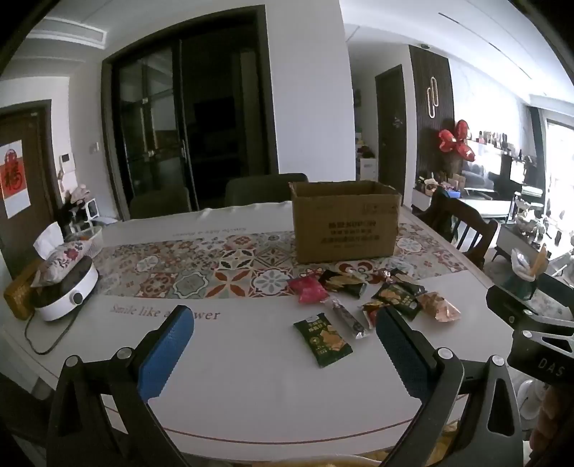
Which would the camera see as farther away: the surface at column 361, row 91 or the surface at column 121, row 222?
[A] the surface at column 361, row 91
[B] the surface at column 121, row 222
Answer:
A
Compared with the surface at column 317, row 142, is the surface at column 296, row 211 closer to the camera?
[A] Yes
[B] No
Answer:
A
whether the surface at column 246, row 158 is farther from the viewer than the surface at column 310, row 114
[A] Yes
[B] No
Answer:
A
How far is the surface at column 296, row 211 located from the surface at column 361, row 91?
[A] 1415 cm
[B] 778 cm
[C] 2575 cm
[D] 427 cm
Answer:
D
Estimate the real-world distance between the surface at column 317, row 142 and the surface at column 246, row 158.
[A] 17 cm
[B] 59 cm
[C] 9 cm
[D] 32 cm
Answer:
B
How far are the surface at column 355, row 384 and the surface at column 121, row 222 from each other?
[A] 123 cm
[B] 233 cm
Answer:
A
